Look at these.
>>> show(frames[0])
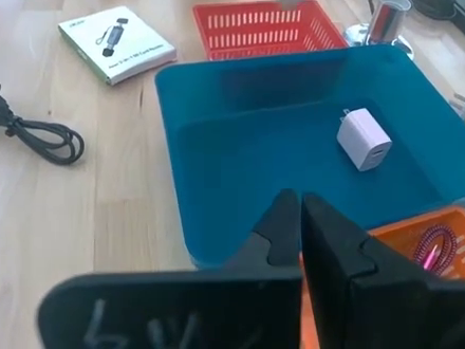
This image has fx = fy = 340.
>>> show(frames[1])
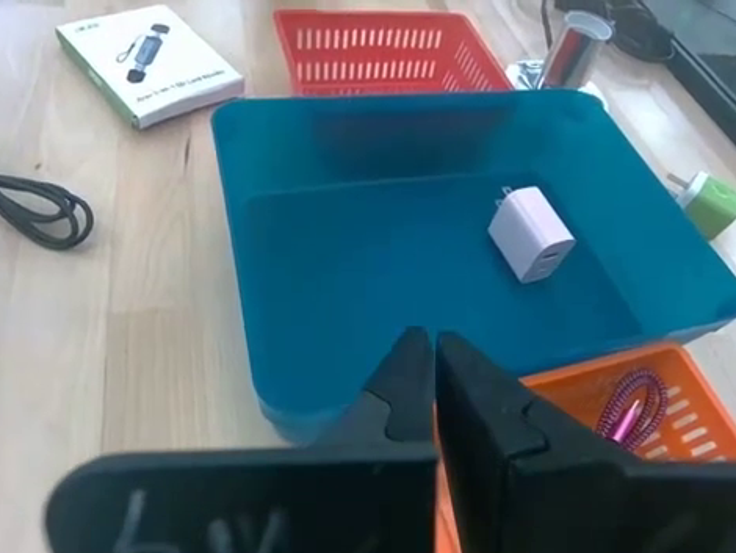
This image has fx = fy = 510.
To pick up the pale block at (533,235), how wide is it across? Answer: About 4.2 cm
